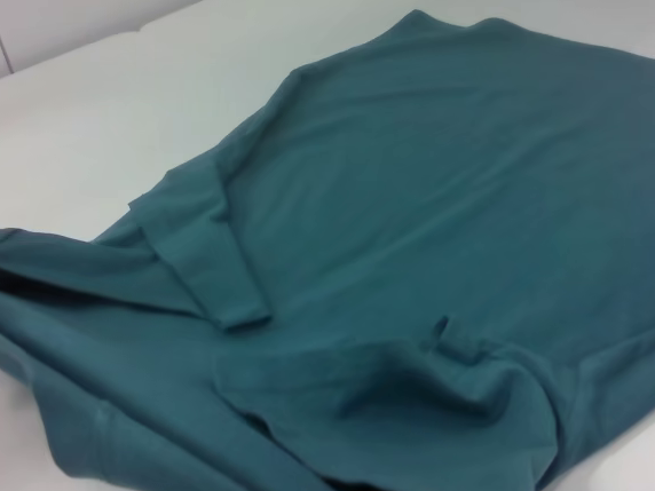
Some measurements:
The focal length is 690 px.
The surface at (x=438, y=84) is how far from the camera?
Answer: approximately 0.698 m
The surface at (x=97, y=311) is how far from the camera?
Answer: approximately 0.461 m
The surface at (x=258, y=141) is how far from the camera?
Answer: approximately 0.624 m
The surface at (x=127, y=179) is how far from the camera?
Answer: approximately 0.623 m
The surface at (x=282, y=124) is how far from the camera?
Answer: approximately 0.657 m
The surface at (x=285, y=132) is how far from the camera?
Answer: approximately 0.644 m
